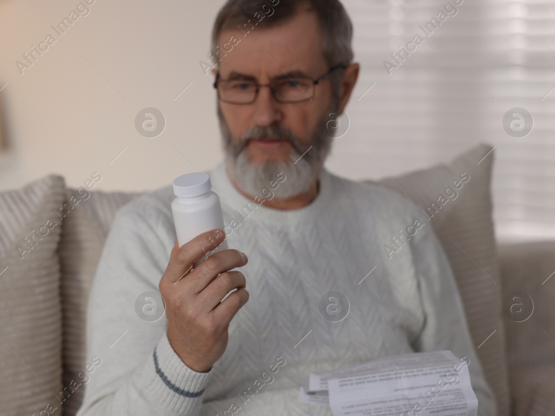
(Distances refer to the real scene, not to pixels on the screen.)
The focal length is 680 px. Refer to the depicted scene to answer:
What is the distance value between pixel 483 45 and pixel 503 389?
131 centimetres

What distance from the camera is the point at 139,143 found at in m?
2.55

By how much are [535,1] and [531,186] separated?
60 centimetres

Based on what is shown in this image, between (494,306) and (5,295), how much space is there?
101 cm

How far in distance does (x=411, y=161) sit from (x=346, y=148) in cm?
25

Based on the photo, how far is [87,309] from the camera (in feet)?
3.87

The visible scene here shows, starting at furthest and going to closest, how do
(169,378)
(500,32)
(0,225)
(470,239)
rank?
(500,32), (470,239), (0,225), (169,378)

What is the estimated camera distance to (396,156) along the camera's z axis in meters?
2.54

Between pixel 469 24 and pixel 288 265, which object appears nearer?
pixel 288 265

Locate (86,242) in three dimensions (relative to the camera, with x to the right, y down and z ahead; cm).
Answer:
(-36, 6, 125)

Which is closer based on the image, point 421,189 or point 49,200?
point 49,200

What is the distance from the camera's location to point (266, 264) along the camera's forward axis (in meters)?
1.17

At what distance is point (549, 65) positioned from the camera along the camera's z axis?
225 cm

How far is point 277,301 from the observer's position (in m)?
1.15

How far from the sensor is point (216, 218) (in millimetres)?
816

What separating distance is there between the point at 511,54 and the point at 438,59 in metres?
0.24

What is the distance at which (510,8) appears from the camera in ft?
7.50

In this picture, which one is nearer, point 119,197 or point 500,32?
point 119,197

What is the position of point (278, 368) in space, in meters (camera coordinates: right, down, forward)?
(0.00, 0.26, 1.12)

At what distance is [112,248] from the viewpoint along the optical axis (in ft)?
3.66

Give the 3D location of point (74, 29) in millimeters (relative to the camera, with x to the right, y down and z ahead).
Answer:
(-769, -677, 2547)

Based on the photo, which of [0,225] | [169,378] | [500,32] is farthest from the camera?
[500,32]

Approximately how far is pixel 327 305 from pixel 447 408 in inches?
11.1
